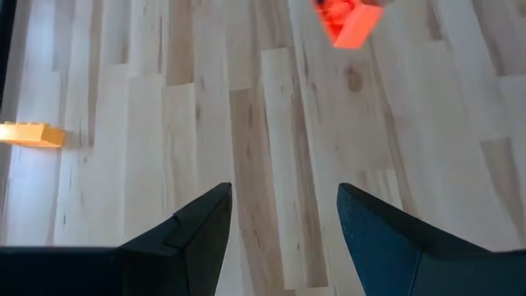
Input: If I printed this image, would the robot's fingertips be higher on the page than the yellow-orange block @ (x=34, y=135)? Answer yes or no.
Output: No.
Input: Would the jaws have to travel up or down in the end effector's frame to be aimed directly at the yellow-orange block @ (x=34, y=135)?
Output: It's down.
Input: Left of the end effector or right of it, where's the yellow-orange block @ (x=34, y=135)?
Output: Left, I think.
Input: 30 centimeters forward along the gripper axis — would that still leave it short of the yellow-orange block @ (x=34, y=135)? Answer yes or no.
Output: No
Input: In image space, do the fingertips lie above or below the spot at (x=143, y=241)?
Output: In the photo, the fingertips are above the spot at (x=143, y=241).
